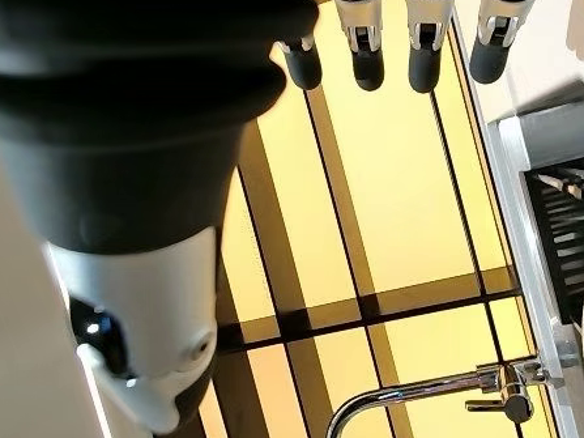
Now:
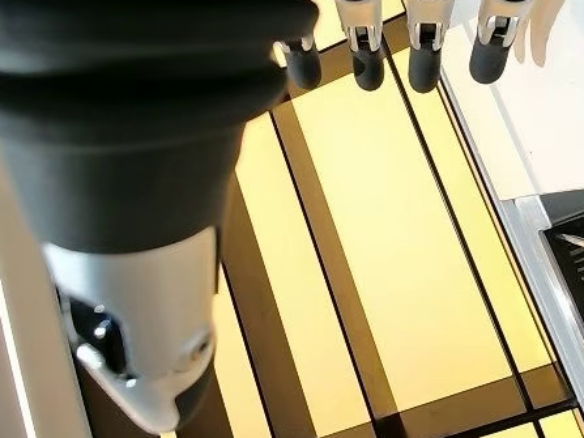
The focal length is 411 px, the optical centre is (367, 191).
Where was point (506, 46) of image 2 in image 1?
on the gripper
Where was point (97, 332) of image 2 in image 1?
on the gripper
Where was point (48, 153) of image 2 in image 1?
on the gripper
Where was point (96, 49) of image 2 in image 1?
on the gripper
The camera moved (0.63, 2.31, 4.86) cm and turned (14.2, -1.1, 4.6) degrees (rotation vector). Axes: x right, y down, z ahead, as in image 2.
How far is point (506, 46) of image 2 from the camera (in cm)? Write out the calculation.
Same point in image 1: it moves with the camera, so can't triangulate
Depth ~ 13.0 cm
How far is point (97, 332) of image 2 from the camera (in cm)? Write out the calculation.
Same point in image 1: it moves with the camera, so can't triangulate
Depth ~ 6.6 cm
